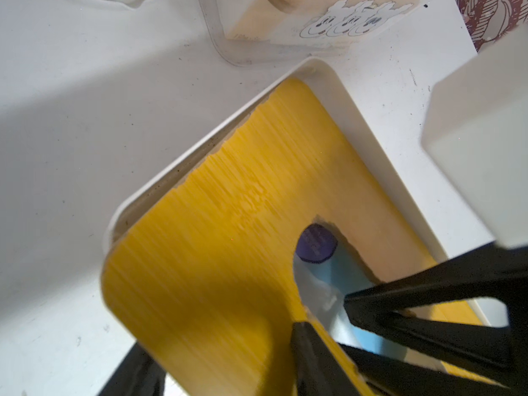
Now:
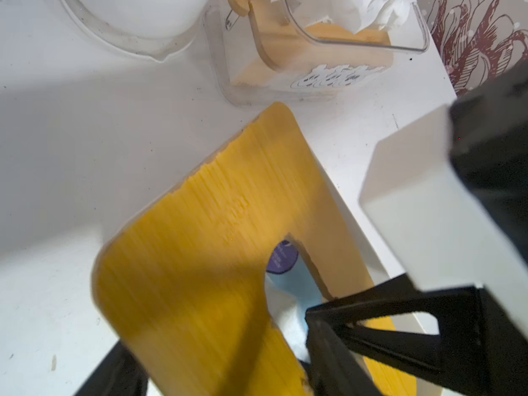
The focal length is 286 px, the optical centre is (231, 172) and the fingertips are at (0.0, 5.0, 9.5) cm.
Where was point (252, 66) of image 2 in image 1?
[252, 11]
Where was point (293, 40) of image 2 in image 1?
out of view
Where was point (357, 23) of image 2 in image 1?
out of view
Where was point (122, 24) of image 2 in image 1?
out of view
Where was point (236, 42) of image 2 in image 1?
out of view
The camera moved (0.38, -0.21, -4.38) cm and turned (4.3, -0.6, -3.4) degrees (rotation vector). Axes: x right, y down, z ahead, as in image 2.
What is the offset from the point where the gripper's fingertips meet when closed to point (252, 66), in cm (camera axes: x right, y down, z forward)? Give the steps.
Same point in image 1: (252, 11)
Lens distortion: small
Without the rotation = (252, 11) rotated by (-4.3, 0.6, 3.4) degrees = (263, 40)
Disparity in y = 40 − 66 = -26 px
Pixels from centre = 40 − 172 = -132 px
Depth = (focal length × move down − pixels from centre × move ahead) ÷ disparity = (286 × (-0.21) − (-132) × (-4.38)) ÷ (-26) = (-60.06 − 578.16) ÷ (-26) = -638.22 ÷ (-26) = 24.5 cm
Right of the camera ≈ 1.7 cm
Down from the camera ≈ -8.5 cm
From the fingertips = (right, down, depth) − fingertips = (1.7, -8.5, 24.5) − (0.0, 5.0, 9.5) = (1.7, -13.5, 15.0) cm
Between the fingers? no
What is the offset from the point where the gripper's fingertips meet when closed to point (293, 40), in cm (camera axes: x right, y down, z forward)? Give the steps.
Same point in image 1: out of view, so can't triangulate
Depth ≈ 21.6 cm
Right of the camera ≈ 4.7 cm
Down from the camera ≈ -9.4 cm
From the fingertips = (right, down, depth) − fingertips = (4.7, -9.4, 21.6) − (0.0, 5.0, 9.5) = (4.7, -14.4, 12.1) cm
Between the fingers? no
